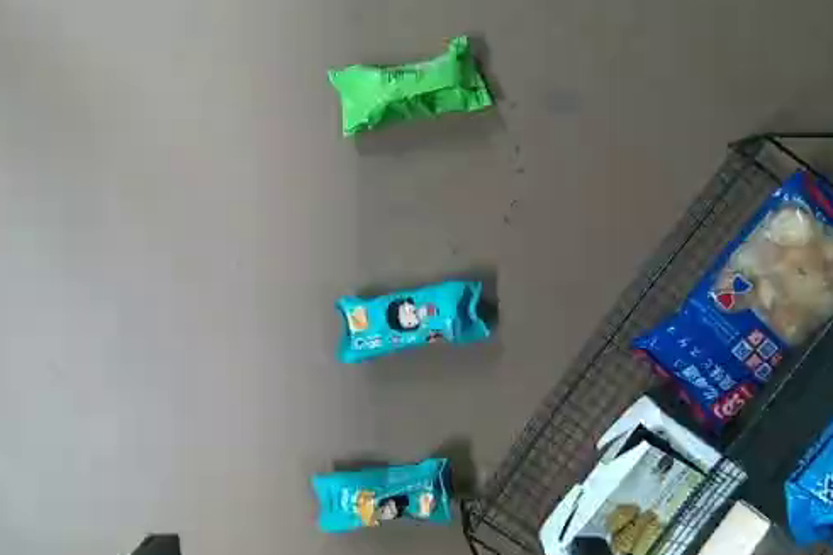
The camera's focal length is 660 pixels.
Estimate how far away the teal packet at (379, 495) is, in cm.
57.3
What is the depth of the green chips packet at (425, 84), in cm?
54.2
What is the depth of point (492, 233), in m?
0.570
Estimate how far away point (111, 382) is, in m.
0.594
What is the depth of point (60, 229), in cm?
57.9
